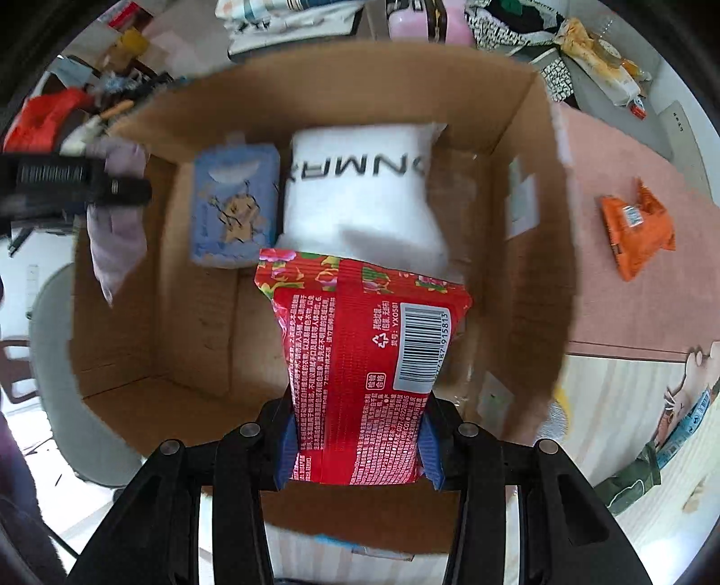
* **closer one (the surface at [302, 96], the red snack packet located at [361, 360]):** red snack packet located at [361, 360]
* **the surface at [402, 433] z distance from camera (m):** 0.093
* **the surface at [410, 141] observed depth (m):** 0.134
